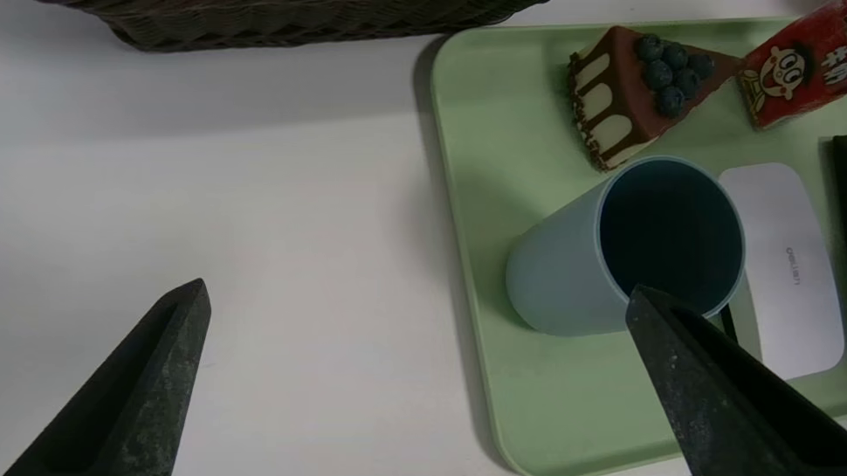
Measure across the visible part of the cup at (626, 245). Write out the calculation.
Actual span: about 10.8 cm
Endpoints: (507, 264), (742, 227)
Span in the image = sqrt((742 - 507)^2 + (264 - 227)^2) = 238 px
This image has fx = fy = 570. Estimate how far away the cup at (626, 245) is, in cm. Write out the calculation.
Depth = focal length * actual span / span in the image = 570 * 10.8 / 238 = 25.9 cm
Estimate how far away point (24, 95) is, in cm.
29.6
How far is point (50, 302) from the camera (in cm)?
28.5
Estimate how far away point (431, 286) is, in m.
0.323
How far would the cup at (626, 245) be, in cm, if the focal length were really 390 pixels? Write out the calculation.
Depth = focal length * actual span / span in the image = 390 * 10.8 / 238 = 17.7 cm
